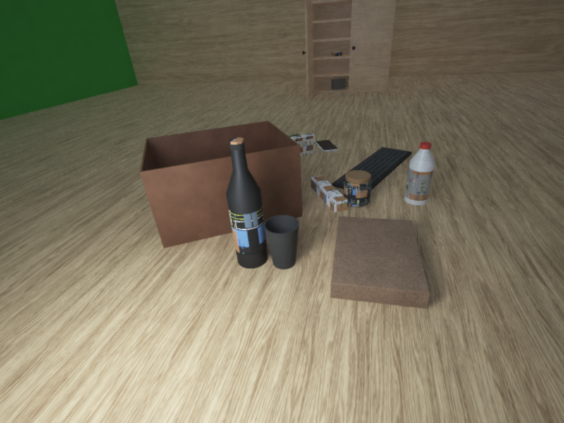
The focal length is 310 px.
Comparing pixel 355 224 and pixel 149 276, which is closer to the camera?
pixel 149 276

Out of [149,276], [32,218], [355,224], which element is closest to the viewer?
[149,276]

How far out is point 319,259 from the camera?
74.9cm

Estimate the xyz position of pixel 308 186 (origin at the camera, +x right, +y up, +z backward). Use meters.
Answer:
(0.094, 0.089, -1.103)

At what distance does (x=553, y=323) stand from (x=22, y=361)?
954 mm

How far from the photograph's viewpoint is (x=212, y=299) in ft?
2.155

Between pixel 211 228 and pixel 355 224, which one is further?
pixel 211 228

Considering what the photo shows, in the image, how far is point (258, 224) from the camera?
68.7 cm

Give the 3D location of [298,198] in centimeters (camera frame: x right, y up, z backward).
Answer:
(4.8, 3.8, -89.3)

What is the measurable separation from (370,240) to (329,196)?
0.254 meters

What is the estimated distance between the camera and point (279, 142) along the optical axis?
980mm

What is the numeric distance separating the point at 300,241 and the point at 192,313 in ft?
1.065

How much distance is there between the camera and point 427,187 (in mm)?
913

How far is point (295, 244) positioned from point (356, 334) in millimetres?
228

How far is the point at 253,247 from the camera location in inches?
27.80

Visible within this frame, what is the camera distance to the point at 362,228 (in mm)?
779

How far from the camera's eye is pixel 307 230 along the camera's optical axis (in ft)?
2.820

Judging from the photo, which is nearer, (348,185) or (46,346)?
(46,346)

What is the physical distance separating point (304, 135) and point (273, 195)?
58.2cm

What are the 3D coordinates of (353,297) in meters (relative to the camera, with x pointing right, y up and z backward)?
(0.144, -0.173, -0.625)

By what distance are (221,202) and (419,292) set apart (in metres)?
0.514

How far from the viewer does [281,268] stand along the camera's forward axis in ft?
2.377

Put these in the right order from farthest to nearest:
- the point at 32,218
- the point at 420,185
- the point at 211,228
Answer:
1. the point at 32,218
2. the point at 420,185
3. the point at 211,228
